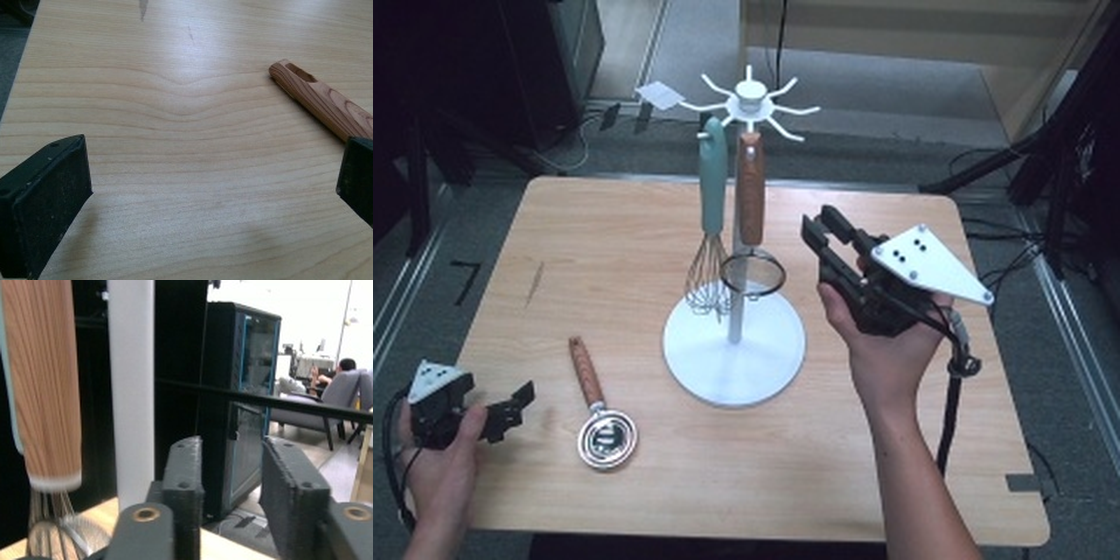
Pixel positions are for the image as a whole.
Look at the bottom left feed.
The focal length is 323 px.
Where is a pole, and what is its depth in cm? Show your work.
Position in the image: (129, 389)
Opposite edges: (112, 393), (153, 393)
Apparent size = 153 - 112 = 41 px
Real size: about 1.8 cm
Depth = focal length * real size / apparent size = 323 * 1.8 / 41 = 14.2 cm
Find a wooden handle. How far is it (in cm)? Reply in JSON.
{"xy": [40, 381], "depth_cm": 10.1}
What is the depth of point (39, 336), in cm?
9.7
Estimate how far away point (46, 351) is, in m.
0.10
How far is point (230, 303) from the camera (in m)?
1.31
